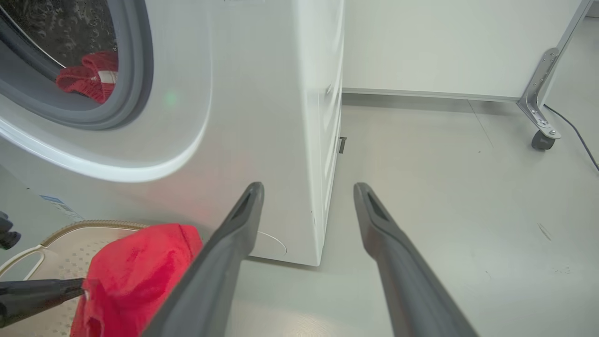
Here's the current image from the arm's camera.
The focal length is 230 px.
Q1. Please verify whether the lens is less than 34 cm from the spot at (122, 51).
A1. yep

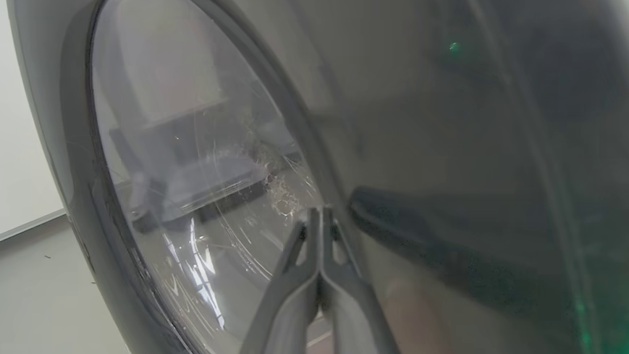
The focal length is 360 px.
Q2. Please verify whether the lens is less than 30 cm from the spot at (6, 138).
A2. nope

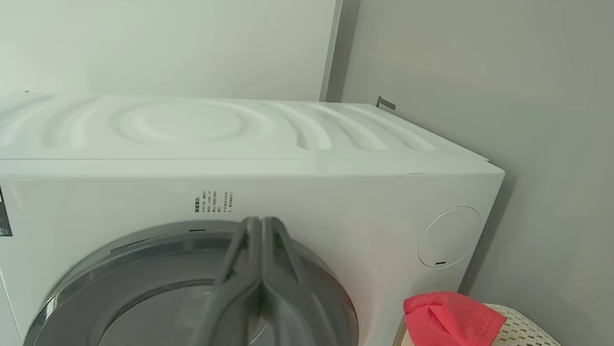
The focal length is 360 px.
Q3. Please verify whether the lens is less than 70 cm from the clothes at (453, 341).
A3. yep

